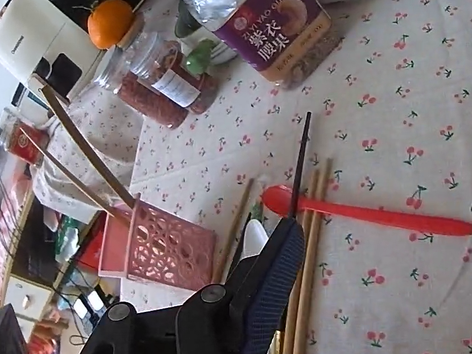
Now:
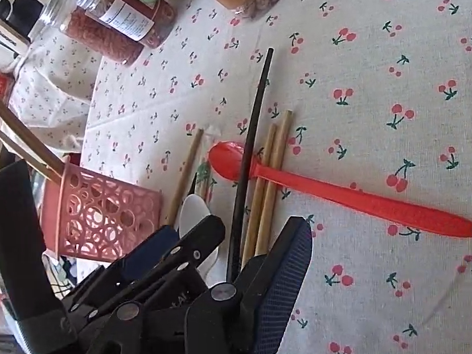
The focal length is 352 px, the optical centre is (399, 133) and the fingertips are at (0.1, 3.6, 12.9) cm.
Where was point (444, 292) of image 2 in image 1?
[454, 278]
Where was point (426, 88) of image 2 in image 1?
[431, 133]
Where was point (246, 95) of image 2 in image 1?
[291, 149]
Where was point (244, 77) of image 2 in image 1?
[287, 135]
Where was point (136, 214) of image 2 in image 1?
[194, 248]
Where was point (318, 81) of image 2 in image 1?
[349, 135]
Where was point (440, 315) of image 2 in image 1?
[453, 296]
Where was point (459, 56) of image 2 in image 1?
[454, 107]
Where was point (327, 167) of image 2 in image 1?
[360, 197]
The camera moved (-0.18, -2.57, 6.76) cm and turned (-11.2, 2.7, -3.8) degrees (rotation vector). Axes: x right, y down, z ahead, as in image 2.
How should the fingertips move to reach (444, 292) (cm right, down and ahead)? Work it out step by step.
In image 1: (454, 278)
Lens distortion: significant, but it mostly cancels in the depth
Without the rotation = (454, 278) rotated by (11.2, -2.7, 3.8) degrees = (427, 205)
Disparity in y = 205 − 292 = -87 px
Pixels from centre = 205 − 133 = 72 px
Depth = (focal length × move down − pixels from centre × move ahead) / disparity = (352 × (-2.57) − 72 × 6.76) / (-87) = (-904.64 − 486.72) / (-87) = -1391.36 / (-87) = 16.0 cm
Right of the camera ≈ 2.2 cm
Down from the camera ≈ 7.8 cm
Offset = (right, down, depth) − fingertips = (2.2, 7.8, 16.0) − (0.1, 3.6, 12.9) = (2.1, 4.2, 3.1) cm
Would the fingertips close on that exact spot? no
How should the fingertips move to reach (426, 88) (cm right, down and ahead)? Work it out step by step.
In image 1: (431, 133)
Lens distortion: small
Without the rotation = (431, 133) rotated by (11.2, -2.7, 3.8) degrees = (417, 65)
Disparity in y = 65 − 88 = -23 px
Pixels from centre = 65 − 133 = -68 px
Depth = (focal length × move down − pixels from centre × move ahead) / disparity = (352 × (-2.57) − (-68) × 6.76) / (-23) = (-904.64 − (-459.68)) / (-23) = -444.96 / (-23) = 19.3 cm
Right of the camera = (x − centre x) × depth / focal length = (426 − 399) × 19.3 / 352 = 1.5 cm
Down from the camera = (y − centre y) × depth / focal length = (88 − 133) × 19.3 / 352 = -2.5 cm
Offset = (right, down, depth) − fingertips = (1.5, -2.5, 19.3) − (0.1, 3.6, 12.9) = (1.4, -6.1, 6.4) cm
Would the fingertips close on that exact spot? no
